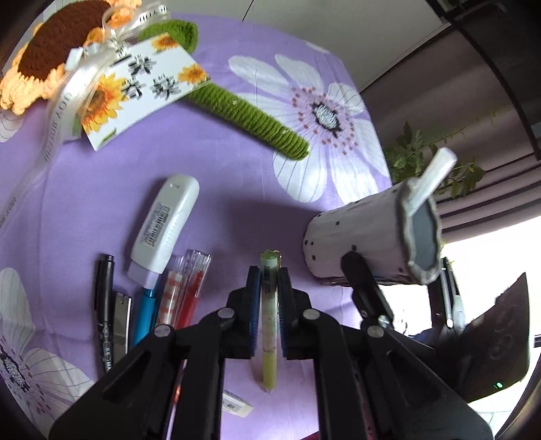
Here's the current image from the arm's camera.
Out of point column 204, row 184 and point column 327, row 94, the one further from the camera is point column 327, row 94.
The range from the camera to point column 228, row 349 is 2.6 in.
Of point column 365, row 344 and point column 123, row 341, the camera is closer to point column 365, row 344.
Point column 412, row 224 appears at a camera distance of 3.6 in.
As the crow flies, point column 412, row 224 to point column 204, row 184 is 5.6 in.
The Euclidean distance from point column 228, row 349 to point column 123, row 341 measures 3.6 in.
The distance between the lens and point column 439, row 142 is 14.7 in.
